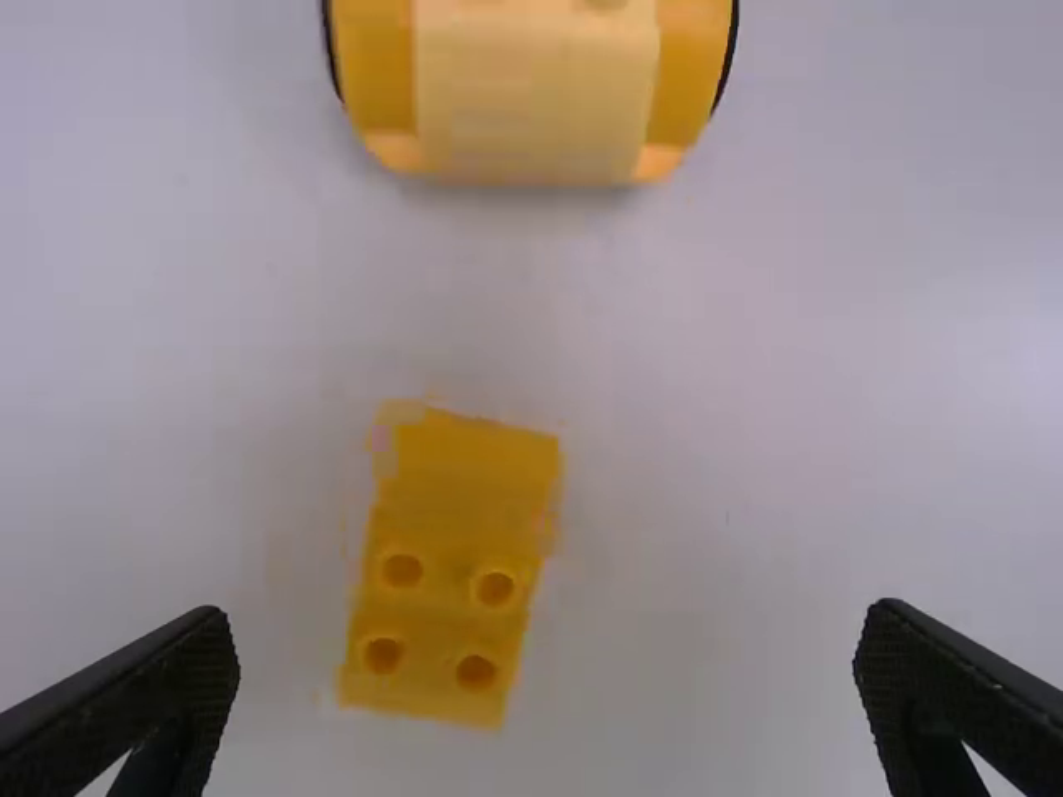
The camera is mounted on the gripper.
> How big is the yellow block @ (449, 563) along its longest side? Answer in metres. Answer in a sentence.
It's about 0.055 meters long.
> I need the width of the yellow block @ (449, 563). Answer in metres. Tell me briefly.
About 0.030 meters.
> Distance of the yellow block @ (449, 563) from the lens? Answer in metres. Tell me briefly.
Close to 0.109 meters.
